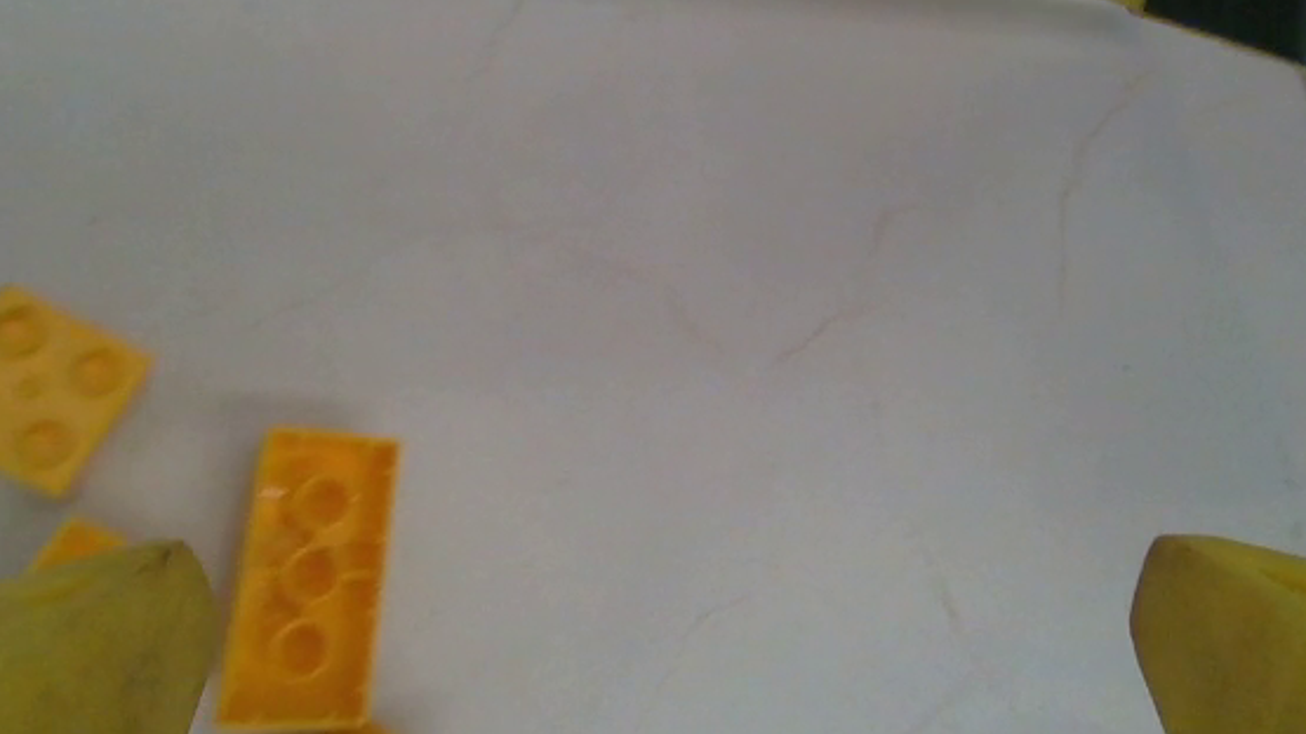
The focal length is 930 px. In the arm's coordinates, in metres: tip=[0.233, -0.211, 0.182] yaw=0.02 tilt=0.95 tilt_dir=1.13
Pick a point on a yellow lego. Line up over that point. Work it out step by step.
Yellow lego: at (34, 384)
Where the gripper would land: (336, 598)
Gap right in the picture ~ -0.066 m
Gap up in the picture ~ 0.039 m
Picture right, in the arm's axes = (cos(yaw), sin(yaw)) = (cos(0.02), sin(0.02)) = (1.000, 0.020)
Picture up, in the arm's axes = (-sin(yaw), cos(yaw)) = (-0.020, 1.000)
Move = gap right * picture right + gap up * picture up = -0.066 * (1.000, 0.020) + 0.039 * (-0.020, 1.000) = (-0.067, 0.038) m
Goal = tip + move = (0.233, -0.211) + (-0.067, 0.038) = (0.166, -0.173) m
Length of the move = sqrt((-0.067)**2 + 0.038**2) = 0.077 m
Already lined up (within 0.02 m)? 0.077 >= 0.02, so no
